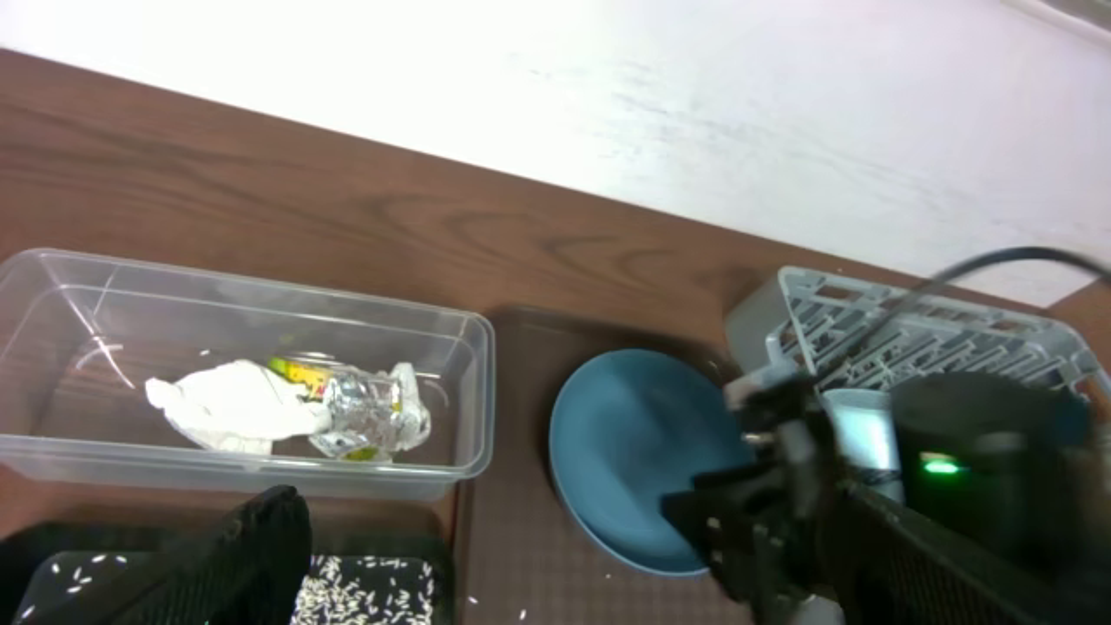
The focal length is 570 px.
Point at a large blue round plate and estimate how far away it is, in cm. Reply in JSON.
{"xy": [646, 433], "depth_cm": 55.1}
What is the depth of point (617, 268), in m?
0.667
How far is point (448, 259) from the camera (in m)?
0.592
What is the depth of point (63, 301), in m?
0.391
